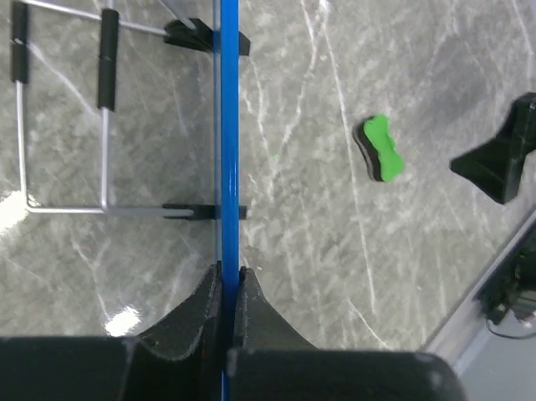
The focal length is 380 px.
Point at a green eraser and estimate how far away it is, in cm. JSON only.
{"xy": [377, 145], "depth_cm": 41.4}
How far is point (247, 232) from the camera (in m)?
0.37
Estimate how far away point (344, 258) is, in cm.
43.1
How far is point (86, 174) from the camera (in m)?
0.30
